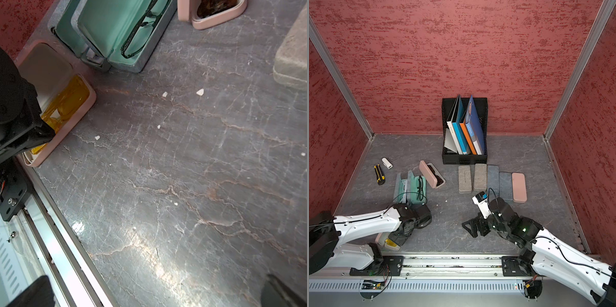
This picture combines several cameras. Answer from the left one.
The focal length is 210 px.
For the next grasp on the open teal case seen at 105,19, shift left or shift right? I'm going with left.
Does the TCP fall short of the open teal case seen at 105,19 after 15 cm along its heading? Yes
